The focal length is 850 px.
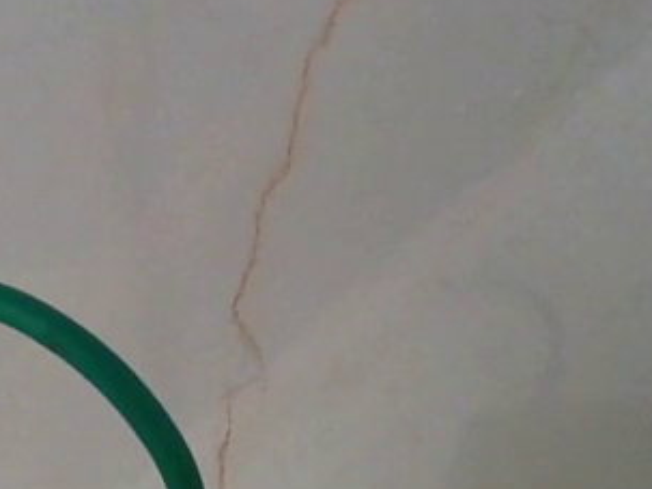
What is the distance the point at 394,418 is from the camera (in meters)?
0.133

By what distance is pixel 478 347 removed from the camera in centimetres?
12.8

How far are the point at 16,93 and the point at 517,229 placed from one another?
105 mm

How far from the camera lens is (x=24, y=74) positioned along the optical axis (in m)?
0.170

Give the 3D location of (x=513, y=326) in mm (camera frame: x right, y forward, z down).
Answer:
(26, 126, 12)

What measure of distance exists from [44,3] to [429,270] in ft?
0.316

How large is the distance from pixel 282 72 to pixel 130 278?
0.155ft

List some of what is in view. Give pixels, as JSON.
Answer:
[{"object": "green wire", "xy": [93, 373]}]

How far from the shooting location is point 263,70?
14.5cm

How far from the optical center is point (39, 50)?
0.168 meters

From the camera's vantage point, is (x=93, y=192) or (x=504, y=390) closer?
(x=504, y=390)

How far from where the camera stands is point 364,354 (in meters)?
0.135

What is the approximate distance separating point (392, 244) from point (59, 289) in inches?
2.78

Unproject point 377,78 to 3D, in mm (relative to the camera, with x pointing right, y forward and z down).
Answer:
(8, 136, -26)

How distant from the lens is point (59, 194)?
0.541ft

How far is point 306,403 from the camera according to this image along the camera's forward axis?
0.457 feet

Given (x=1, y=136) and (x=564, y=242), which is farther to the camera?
(x=1, y=136)

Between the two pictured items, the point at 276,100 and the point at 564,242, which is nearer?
the point at 564,242
